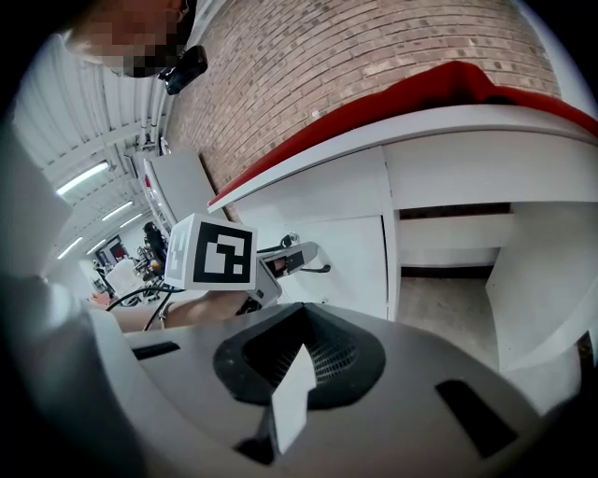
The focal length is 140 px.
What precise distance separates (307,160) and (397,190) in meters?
0.108

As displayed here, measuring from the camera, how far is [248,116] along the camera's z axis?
0.767m

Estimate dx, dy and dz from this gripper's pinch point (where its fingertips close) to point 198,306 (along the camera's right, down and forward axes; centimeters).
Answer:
(-9.5, 1.8, 0.8)

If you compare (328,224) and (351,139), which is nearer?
(351,139)

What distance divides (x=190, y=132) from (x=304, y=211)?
6.692ft

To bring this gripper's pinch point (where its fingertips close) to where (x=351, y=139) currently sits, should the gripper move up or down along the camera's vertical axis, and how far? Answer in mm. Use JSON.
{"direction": "up", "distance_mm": 120}

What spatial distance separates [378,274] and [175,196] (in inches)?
65.06

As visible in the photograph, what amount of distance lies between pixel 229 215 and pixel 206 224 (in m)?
1.663

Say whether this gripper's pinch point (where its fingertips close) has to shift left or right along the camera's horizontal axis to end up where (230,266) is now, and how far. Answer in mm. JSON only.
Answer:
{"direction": "left", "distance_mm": 57}

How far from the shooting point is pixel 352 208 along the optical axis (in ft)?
0.576

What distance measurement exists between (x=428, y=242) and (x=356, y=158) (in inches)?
25.32

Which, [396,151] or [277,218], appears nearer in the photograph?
[396,151]

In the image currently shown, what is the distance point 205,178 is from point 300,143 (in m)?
1.687

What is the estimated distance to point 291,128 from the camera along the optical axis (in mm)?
689

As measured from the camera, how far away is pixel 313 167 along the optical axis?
0.174m

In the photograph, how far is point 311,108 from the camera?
576 mm

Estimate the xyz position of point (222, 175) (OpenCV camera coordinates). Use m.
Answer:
(-0.788, -0.617, 1.258)

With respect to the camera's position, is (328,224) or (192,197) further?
(192,197)

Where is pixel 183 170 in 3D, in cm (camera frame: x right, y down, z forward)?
(-119.4, -67.0, 112.0)

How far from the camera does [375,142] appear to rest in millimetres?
78

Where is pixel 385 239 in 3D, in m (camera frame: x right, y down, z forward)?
(0.113, 0.005, 0.174)

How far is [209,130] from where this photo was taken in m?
1.019

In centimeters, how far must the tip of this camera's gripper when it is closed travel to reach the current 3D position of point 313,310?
2.1

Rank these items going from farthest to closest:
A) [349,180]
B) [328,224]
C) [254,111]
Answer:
[254,111]
[328,224]
[349,180]

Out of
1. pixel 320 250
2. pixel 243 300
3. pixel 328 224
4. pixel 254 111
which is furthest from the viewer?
pixel 254 111

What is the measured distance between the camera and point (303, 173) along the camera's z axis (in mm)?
187

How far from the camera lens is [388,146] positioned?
0.394ft
